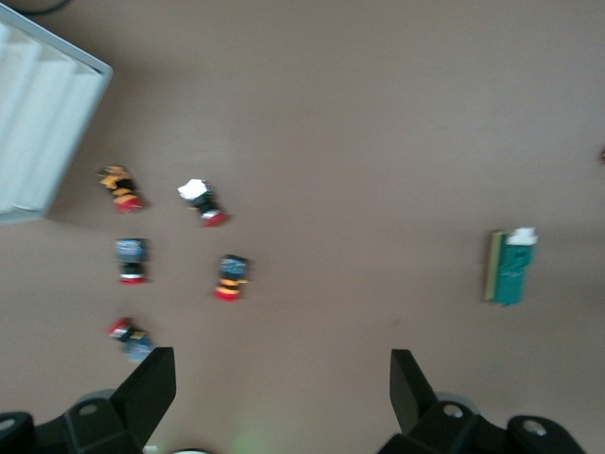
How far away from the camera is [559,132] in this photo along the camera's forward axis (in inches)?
24.05

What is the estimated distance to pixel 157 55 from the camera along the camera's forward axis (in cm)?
59.5

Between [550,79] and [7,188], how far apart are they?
86.6cm

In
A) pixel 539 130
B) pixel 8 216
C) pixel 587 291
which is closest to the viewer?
pixel 8 216

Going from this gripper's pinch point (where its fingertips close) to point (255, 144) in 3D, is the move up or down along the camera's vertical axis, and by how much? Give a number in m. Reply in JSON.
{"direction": "up", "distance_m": 0.208}

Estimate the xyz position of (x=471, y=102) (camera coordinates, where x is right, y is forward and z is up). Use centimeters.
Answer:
(27.5, 60.4, 21.3)

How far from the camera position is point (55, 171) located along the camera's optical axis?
605 millimetres

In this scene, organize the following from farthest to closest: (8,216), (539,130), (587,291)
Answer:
(587,291)
(539,130)
(8,216)

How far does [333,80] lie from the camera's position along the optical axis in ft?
1.968

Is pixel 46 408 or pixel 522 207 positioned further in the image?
pixel 46 408

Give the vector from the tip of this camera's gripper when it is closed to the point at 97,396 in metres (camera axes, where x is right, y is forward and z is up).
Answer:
(-0.053, -0.053, 0.012)

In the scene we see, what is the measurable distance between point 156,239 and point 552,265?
0.700 meters

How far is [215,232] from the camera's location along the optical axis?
2.088 ft

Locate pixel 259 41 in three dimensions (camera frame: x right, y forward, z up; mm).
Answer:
(-75, 591, 308)

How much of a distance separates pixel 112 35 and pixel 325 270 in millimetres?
525

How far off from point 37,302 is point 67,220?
164 millimetres

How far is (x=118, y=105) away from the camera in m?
0.607

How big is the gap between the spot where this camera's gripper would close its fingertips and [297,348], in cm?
52.5

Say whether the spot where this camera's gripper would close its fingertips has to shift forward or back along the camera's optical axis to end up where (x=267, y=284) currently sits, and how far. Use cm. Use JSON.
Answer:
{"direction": "forward", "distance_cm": 48.5}

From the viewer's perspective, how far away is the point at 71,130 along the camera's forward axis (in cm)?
58.9

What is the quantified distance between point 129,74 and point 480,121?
23.12 inches

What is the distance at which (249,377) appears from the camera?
67.5 centimetres

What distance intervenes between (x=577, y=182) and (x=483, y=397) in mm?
421

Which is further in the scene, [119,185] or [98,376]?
[98,376]

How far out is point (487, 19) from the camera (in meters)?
0.585

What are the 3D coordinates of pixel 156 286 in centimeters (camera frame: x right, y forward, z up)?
(-26.6, 65.1, -9.8)
